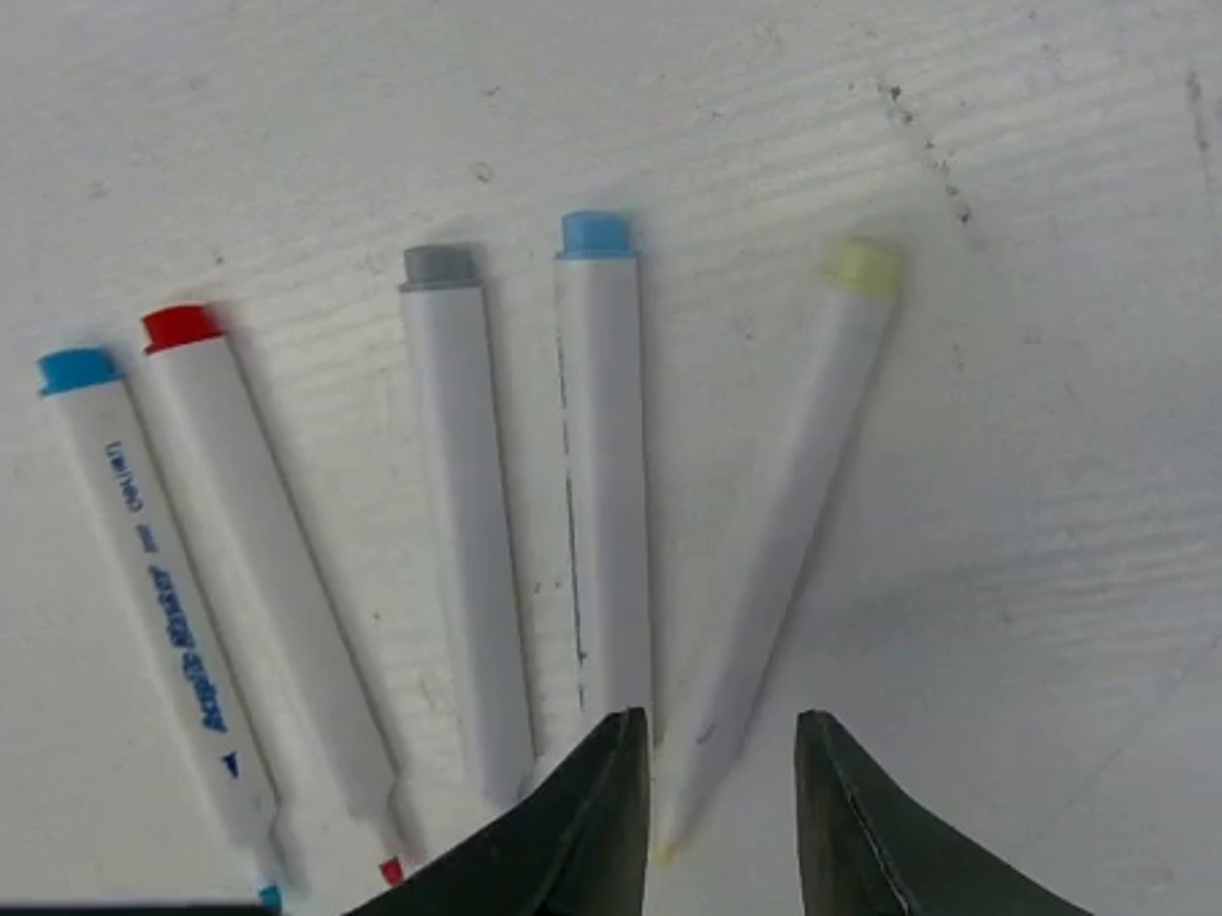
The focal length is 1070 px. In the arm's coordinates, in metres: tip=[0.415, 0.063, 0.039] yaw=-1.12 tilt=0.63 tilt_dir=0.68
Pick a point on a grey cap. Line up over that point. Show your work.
Grey cap: pixel (432, 266)
Spot straight below the gripper: (752, 611)
Offset right in the picture ≈ -0.051 m
Offset up in the picture ≈ 0.056 m
Picture right, in the arm's axes = (cos(yaw), sin(yaw)) = (cos(-1.12), sin(-1.12)) = (0.436, -0.900)
Picture up, in the arm's axes = (-sin(yaw), cos(yaw)) = (0.900, 0.436)
Move = offset right * picture right + offset up * picture up = -0.051 * (0.436, -0.900) + 0.056 * (0.900, 0.436) = (0.028, 0.070) m
New position = tip + move = (0.415, 0.063) + (0.028, 0.070) = (0.443, 0.133) m
Length of the move = sqrt(0.028^2 + 0.070^2) = 0.075 m
Already lined up (within 0.02 m)? 0.075 >= 0.02, so no
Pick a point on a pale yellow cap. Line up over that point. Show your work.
Pale yellow cap: pixel (860, 266)
Spot straight below the gripper: (752, 611)
Offset right in the picture ≈ 0.016 m
Offset up in the picture ≈ 0.057 m
Picture right, in the arm's axes = (cos(yaw), sin(yaw)) = (cos(-1.12), sin(-1.12)) = (0.436, -0.900)
Picture up, in the arm's axes = (-sin(yaw), cos(yaw)) = (0.900, 0.436)
Move = offset right * picture right + offset up * picture up = 0.016 * (0.436, -0.900) + 0.057 * (0.900, 0.436) = (0.058, 0.010) m
New position = tip + move = (0.415, 0.063) + (0.058, 0.010) = (0.473, 0.073) m
Length of the move = sqrt(0.058^2 + 0.010^2) = 0.059 m
Already lined up (within 0.02 m)? 0.059 >= 0.02, so no
